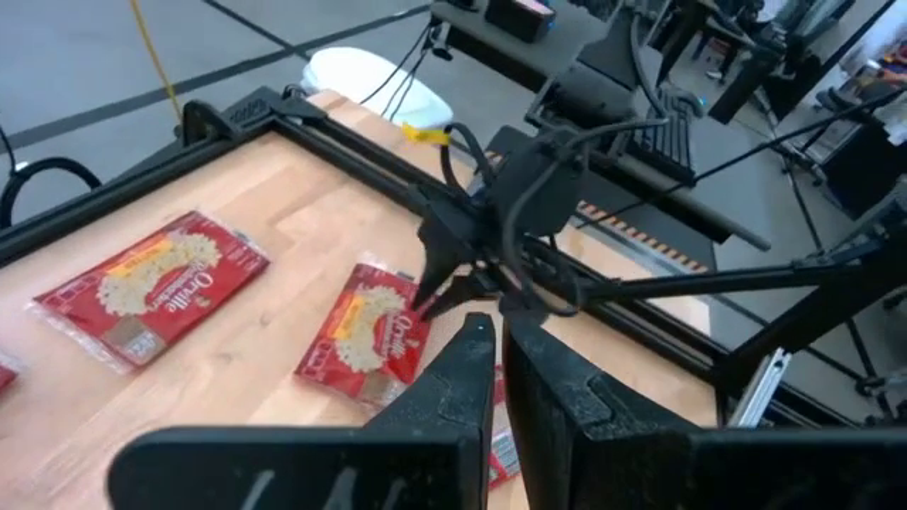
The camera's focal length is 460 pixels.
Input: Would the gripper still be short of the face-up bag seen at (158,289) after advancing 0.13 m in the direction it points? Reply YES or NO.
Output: YES
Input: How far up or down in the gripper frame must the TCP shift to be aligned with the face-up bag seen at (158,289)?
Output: down 0.112 m
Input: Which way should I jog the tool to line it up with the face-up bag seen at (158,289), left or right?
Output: left
